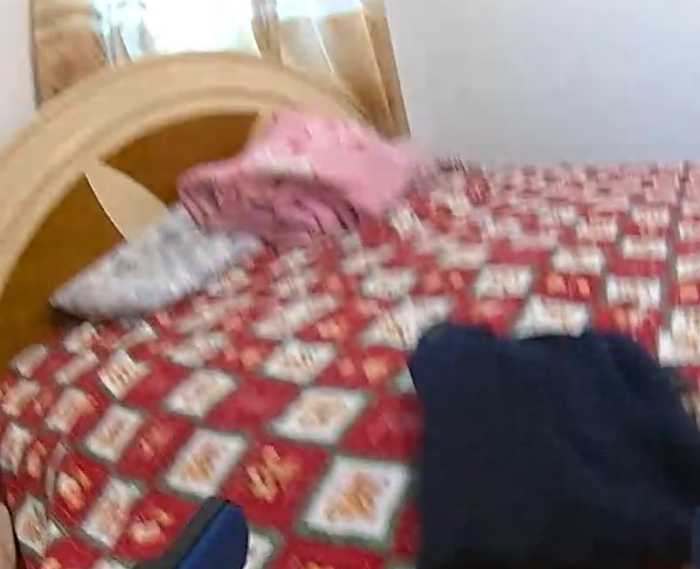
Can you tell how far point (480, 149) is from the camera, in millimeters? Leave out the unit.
2313
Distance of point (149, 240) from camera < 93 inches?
yes
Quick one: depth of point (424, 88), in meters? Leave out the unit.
2.306
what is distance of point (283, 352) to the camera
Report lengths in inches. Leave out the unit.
27.5
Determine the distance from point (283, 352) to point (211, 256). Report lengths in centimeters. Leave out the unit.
55.2
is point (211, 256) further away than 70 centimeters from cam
yes
